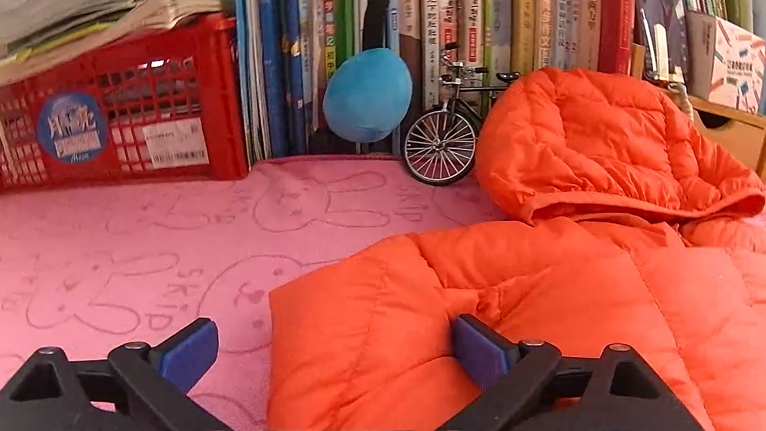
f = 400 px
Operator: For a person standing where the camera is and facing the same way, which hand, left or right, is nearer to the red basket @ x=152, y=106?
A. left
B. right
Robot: A
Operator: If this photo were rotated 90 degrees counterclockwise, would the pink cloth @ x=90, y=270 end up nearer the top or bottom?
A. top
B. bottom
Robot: B
